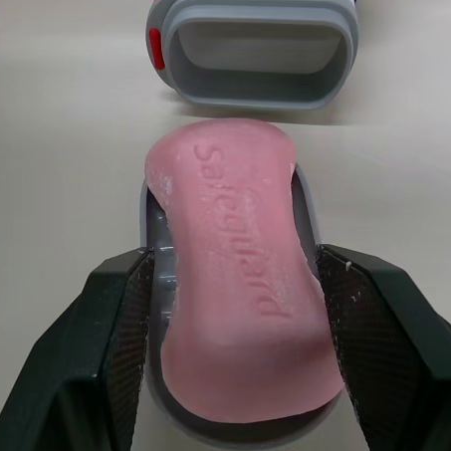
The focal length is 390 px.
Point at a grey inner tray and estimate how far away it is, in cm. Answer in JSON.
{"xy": [269, 434], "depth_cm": 8.8}
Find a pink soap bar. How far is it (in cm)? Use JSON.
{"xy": [249, 355], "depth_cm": 8.4}
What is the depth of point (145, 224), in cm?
13.0
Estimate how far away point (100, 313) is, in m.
0.07
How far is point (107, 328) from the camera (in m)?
0.06
